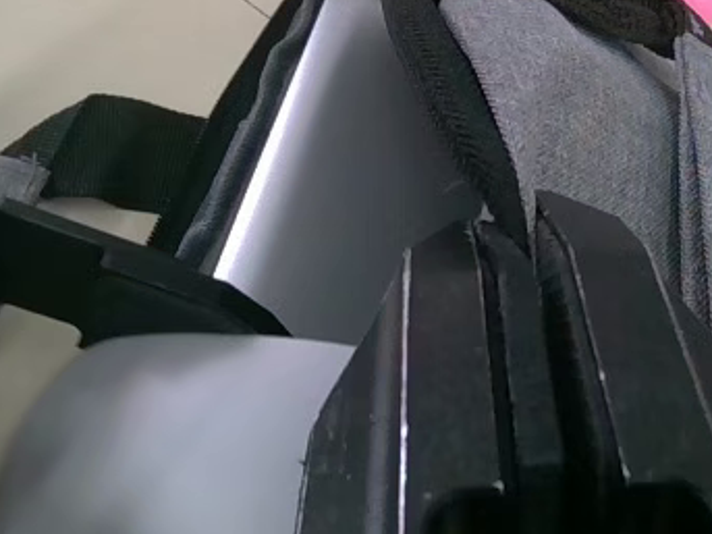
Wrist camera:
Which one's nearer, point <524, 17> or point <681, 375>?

Going with point <681, 375>.

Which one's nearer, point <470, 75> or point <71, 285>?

Going with point <470, 75>.

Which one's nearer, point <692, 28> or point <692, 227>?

Going with point <692, 227>.

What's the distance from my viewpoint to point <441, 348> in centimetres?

I'd estimate 7 centimeters.

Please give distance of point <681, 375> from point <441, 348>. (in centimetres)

Somewhere around 2 centimeters.

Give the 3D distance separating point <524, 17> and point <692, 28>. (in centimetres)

It's about 4 centimeters.

